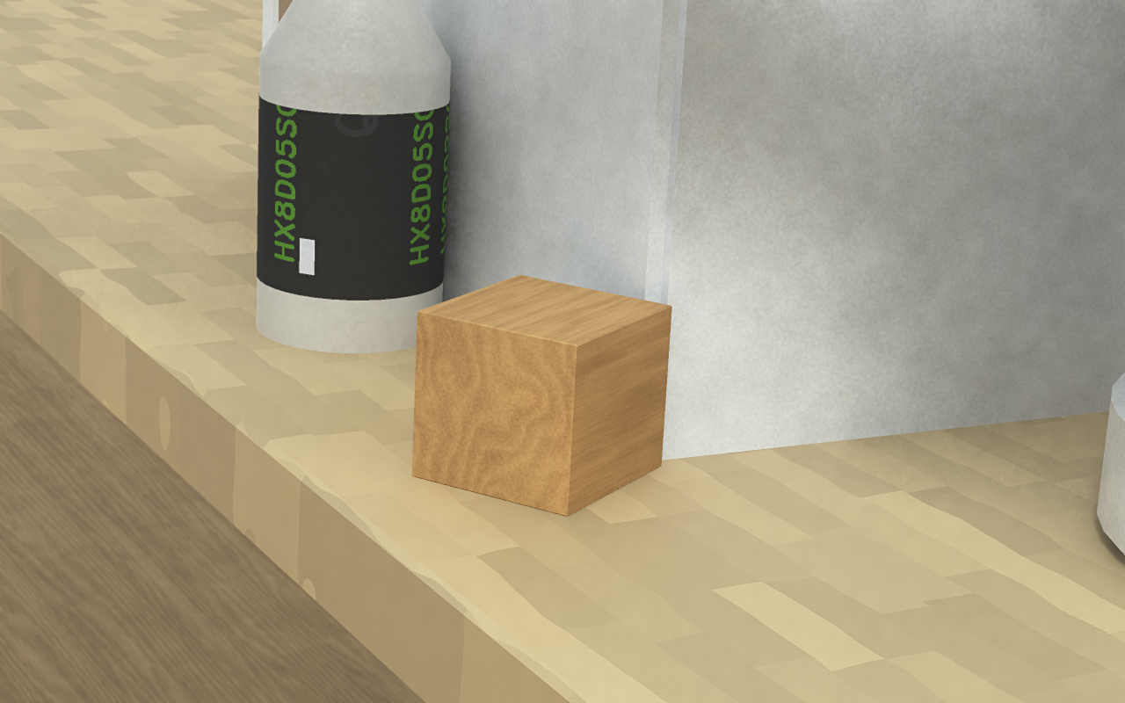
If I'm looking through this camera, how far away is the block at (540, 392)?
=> around 49.7 centimeters
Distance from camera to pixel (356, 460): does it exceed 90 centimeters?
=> no
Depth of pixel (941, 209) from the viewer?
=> around 55.6 centimeters
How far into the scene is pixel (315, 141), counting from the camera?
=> around 59.8 centimeters
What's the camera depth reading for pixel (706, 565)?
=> around 47.7 centimeters
